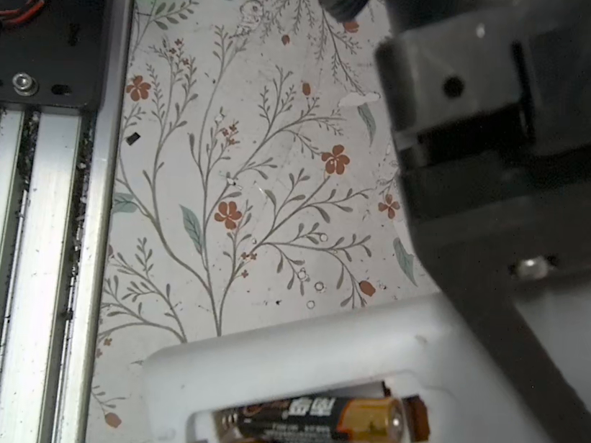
depth from camera for the white remote control at pixel column 281, row 353
[cm]
12.1
From the camera, how far is the spot at column 402, row 267? [cm]
30.9
Between the spot at column 475, row 429 and the spot at column 137, row 185, what's closest to the camera?
spot at column 475, row 429
camera to the spot at column 235, row 249 distance pls
[cm]
30.1
what is distance of the spot at column 44, row 223 to the camera
[cm]
29.4
What's the distance from my viewpoint to the spot at column 580, row 379? [cm]
10.2
